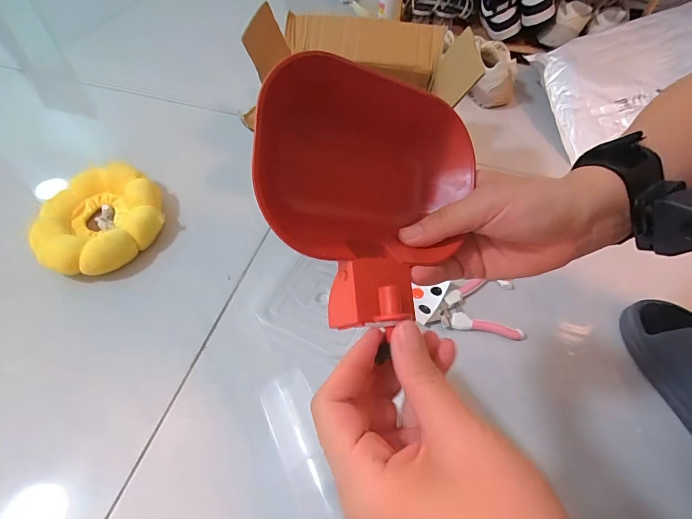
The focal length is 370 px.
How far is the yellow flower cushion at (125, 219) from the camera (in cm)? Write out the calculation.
Edges: (32, 223), (164, 222)
Actual size: about 21.9 cm
Apparent size = sqrt((164 - 32)^2 + (223 - 222)^2) = 132 px
Distance = focal length * actual size / apparent size = 370 * 21.9 / 132 = 61.4 cm
